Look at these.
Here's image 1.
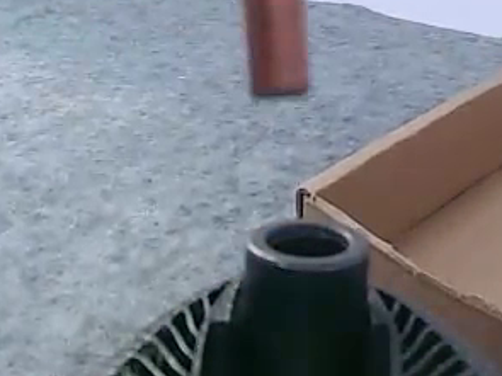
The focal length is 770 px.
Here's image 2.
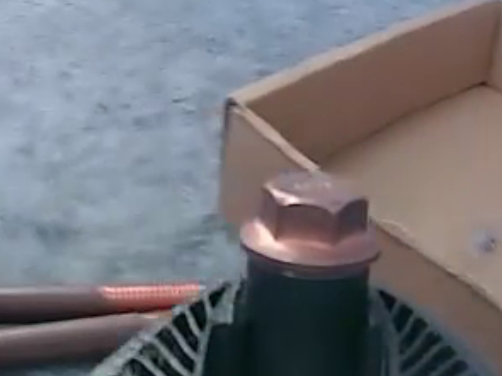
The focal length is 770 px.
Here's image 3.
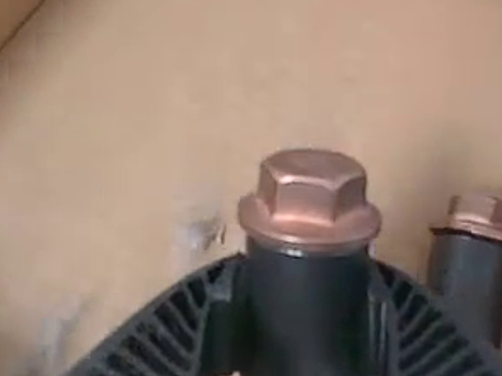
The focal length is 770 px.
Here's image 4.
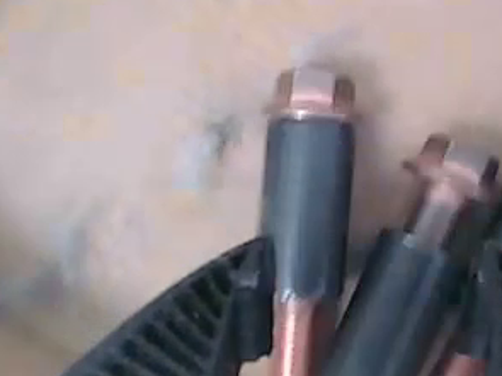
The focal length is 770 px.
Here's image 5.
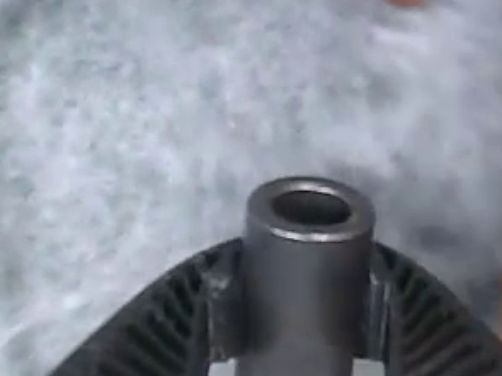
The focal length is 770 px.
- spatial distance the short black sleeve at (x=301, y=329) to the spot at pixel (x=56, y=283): 50 millimetres
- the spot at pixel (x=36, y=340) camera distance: 145 millimetres
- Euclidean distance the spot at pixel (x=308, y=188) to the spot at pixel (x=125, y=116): 33 millimetres
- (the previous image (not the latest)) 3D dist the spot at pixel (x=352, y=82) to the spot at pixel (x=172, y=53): 40 millimetres
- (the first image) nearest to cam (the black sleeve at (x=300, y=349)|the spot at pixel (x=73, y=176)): The black sleeve at (x=300, y=349)
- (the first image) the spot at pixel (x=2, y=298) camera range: 263 millimetres
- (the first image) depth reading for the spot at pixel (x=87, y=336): 244 millimetres
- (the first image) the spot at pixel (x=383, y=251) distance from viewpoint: 206 millimetres
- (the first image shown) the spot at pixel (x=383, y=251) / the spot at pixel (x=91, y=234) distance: 127 millimetres
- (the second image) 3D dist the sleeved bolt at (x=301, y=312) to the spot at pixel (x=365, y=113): 176 millimetres
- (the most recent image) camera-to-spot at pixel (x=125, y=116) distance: 127 millimetres
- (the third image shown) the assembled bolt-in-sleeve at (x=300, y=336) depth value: 110 millimetres
